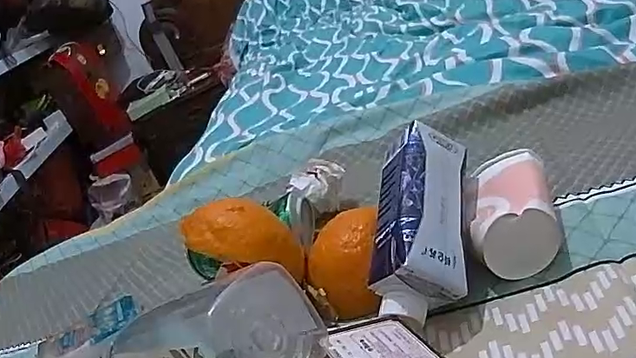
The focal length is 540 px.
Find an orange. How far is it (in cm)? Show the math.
Location: (236, 231)
Opposite edges: (183, 218), (301, 248)
Size in the image = √((301 - 183)² + (248 - 218)²) = 122 px
Real size ≈ 8.6 cm
Depth = focal length × real size / size in the image = 540 × 8.6 / 122 = 38.1 cm
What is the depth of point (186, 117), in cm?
204.4
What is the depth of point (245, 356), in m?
0.24
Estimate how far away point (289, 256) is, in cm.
36.0
